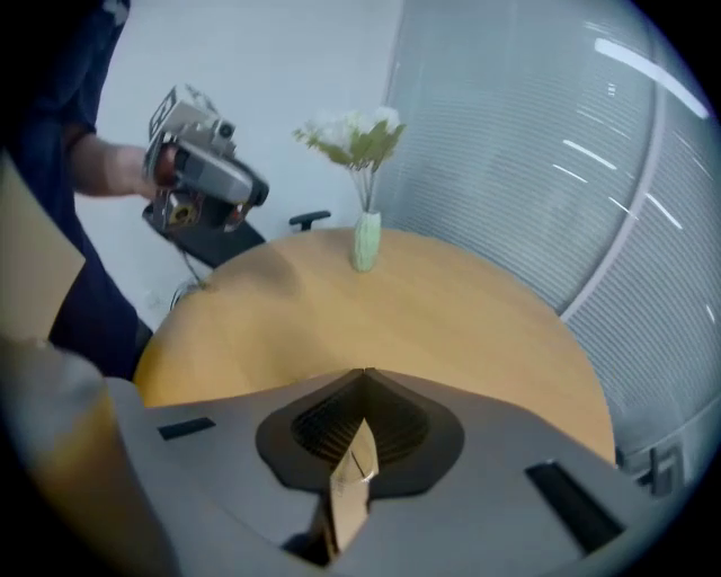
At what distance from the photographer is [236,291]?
287mm

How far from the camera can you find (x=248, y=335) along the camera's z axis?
0.739ft

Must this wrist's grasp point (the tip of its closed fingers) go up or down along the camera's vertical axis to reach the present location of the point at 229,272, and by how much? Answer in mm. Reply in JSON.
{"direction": "up", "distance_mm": 84}

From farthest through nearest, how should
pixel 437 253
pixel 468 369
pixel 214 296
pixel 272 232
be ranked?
pixel 272 232, pixel 437 253, pixel 214 296, pixel 468 369

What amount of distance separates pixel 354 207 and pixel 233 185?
1.016 meters

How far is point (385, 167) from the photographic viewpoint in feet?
2.610

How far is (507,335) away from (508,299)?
149 mm

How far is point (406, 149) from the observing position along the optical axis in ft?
2.200

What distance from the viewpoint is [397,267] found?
412 millimetres

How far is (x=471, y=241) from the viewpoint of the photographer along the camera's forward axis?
0.615 metres

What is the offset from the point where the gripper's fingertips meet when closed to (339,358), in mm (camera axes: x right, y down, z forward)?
(-25, 47, 115)

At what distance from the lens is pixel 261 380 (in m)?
0.181

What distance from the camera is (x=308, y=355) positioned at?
219 mm

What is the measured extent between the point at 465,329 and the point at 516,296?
0.895ft

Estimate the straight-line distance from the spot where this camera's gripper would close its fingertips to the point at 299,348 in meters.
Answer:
0.148

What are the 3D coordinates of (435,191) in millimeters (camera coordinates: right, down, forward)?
(318, -416, 657)

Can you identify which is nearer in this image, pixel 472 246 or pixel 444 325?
pixel 444 325

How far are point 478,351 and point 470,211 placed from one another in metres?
0.571

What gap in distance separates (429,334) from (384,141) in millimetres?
309

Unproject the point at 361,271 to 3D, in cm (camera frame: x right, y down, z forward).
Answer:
(-0.4, -3.3, 37.9)

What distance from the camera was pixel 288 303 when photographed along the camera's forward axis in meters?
0.284

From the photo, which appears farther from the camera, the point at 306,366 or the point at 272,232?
the point at 272,232

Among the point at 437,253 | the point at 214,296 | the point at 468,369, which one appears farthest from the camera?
the point at 437,253

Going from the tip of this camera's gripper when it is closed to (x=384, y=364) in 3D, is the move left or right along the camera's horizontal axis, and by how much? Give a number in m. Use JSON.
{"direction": "right", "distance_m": 0.037}

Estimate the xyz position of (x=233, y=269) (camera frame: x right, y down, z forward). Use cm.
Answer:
(-29.2, -3.6, 33.2)

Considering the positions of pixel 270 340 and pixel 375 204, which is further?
pixel 375 204

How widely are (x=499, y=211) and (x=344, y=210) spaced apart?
0.830 metres
